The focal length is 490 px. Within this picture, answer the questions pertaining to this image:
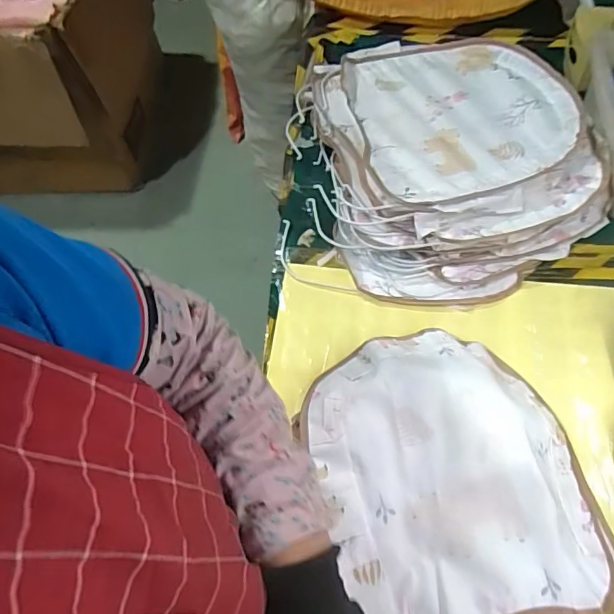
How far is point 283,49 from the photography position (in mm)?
1296

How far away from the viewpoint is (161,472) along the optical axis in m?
0.278

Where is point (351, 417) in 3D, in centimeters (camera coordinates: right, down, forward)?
(5.7, 13.6, 58.7)

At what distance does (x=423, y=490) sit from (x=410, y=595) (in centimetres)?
11.3

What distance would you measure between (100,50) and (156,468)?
5.901 feet

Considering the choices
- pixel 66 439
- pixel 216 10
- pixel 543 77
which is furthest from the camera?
pixel 216 10

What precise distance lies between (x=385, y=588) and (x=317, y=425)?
0.647 feet

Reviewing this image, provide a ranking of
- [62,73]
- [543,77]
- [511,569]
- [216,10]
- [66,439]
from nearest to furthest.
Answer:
[66,439] < [511,569] < [543,77] < [216,10] < [62,73]

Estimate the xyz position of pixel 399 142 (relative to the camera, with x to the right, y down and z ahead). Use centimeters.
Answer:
(15.4, -26.1, 80.2)

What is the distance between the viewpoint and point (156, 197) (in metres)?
1.836

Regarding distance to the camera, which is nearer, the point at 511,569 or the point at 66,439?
the point at 66,439

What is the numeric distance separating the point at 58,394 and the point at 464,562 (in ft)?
1.517

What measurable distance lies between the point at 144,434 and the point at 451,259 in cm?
56.8

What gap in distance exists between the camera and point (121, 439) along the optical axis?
0.865 feet

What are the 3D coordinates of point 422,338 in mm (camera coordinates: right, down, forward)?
(159, 44, 653)

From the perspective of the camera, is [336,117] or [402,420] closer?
[402,420]

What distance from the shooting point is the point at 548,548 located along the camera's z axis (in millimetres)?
486

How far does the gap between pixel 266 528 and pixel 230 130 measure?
6.036 ft

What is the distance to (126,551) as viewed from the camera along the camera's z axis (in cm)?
23.0

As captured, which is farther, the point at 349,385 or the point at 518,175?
the point at 518,175

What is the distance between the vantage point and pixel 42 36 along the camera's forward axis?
1.408 meters

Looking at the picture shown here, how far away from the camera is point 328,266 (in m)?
0.778

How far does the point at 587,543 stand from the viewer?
20.41 inches
